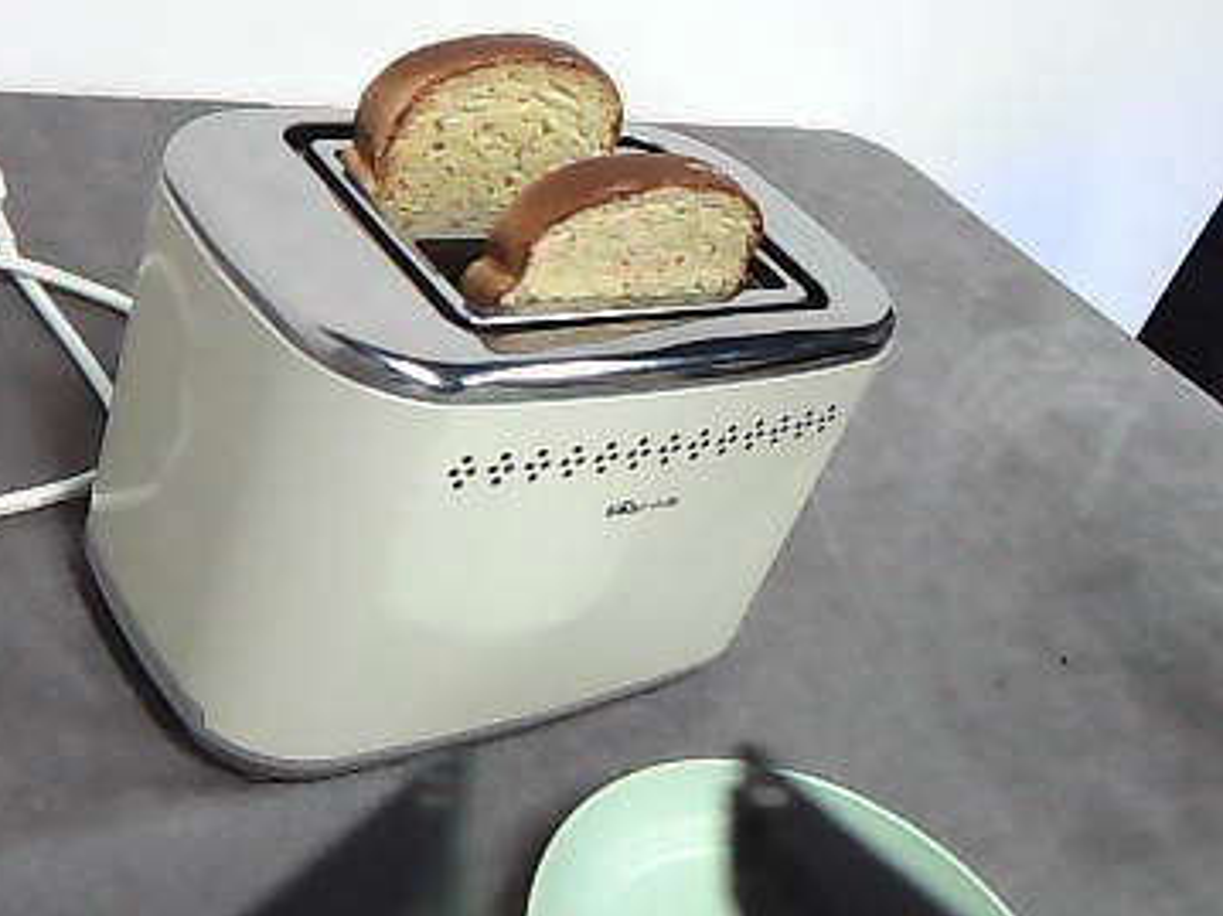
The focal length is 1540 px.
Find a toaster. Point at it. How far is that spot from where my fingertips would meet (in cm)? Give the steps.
Where the fingertips would meet: pixel (598, 797), depth ≈ 13.3 cm
Toaster: pixel (407, 519), depth ≈ 44.6 cm
Forward = object depth - fingertip depth = 44.6 - 13.3 = 31.3 cm
Right of the fingertips ≈ -5.6 cm
Down from the fingertips ≈ -1.7 cm
Straight-line distance = √(forward² + right² + down²) = √(31.3² + (-5.6)² + (-1.7)²) = 31.8 cm
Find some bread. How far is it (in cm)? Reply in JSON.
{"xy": [465, 117], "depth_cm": 49.6}
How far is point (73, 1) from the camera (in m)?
0.826
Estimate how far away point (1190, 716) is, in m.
0.741
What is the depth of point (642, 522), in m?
0.511
